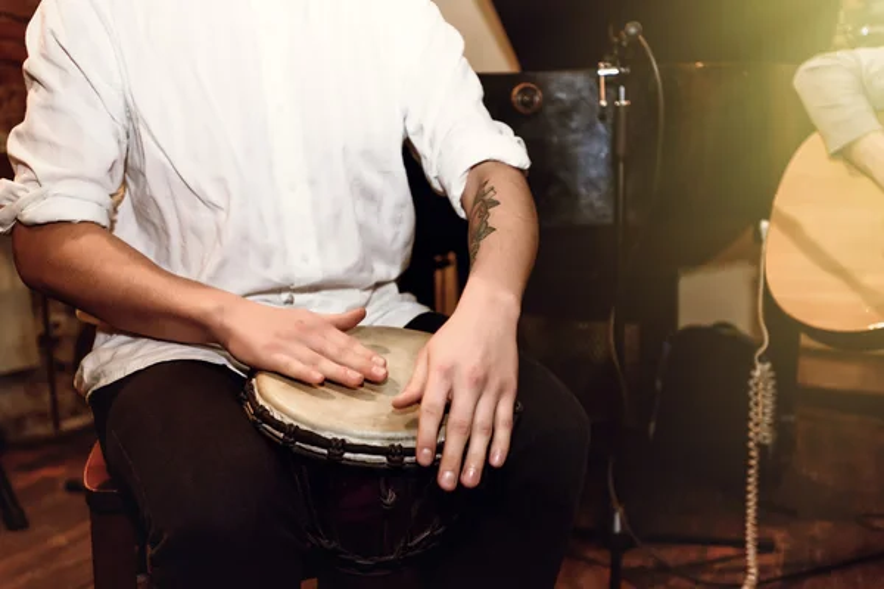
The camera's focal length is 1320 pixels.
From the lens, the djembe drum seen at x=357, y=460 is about 125 centimetres away.
